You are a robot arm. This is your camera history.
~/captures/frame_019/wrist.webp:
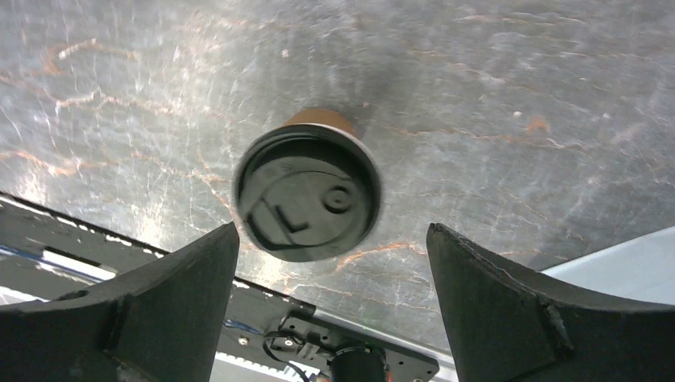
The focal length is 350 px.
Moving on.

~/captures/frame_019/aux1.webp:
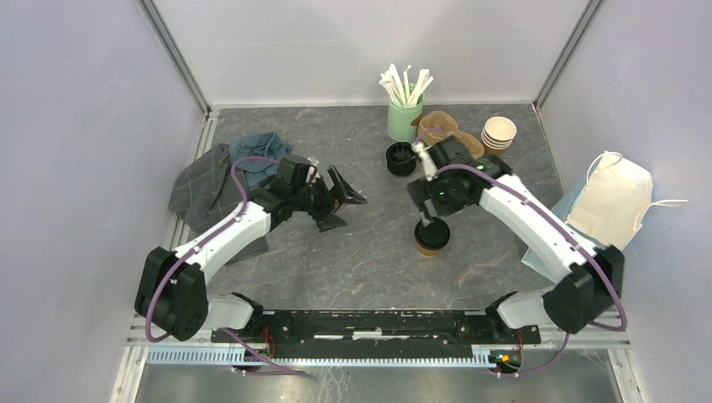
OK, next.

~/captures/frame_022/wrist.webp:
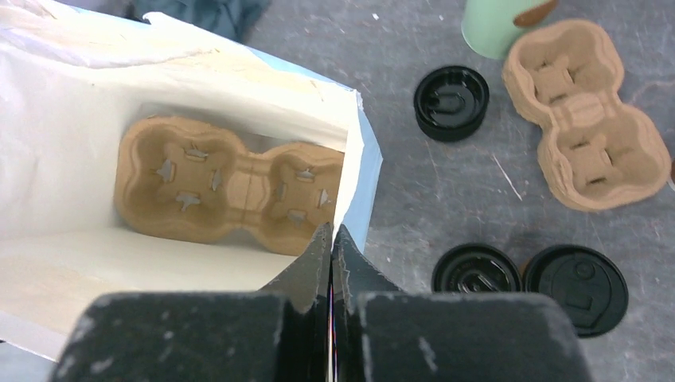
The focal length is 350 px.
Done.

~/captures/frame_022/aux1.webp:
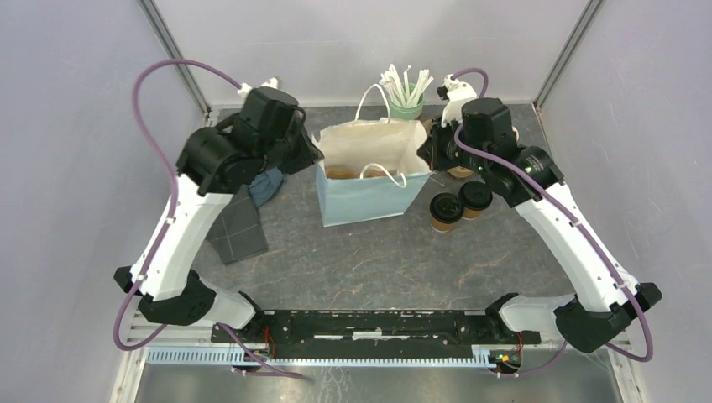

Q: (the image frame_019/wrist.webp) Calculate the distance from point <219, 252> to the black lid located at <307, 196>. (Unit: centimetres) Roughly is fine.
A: 7 cm
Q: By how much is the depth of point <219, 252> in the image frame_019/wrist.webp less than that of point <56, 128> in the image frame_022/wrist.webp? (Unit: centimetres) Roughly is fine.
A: 10 cm
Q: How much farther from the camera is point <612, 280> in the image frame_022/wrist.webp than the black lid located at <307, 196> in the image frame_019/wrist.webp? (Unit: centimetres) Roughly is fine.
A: 13 cm
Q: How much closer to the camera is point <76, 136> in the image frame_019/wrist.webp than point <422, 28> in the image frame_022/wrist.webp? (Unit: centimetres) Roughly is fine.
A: 22 cm
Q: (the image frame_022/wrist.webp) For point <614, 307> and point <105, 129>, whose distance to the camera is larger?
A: point <614, 307>
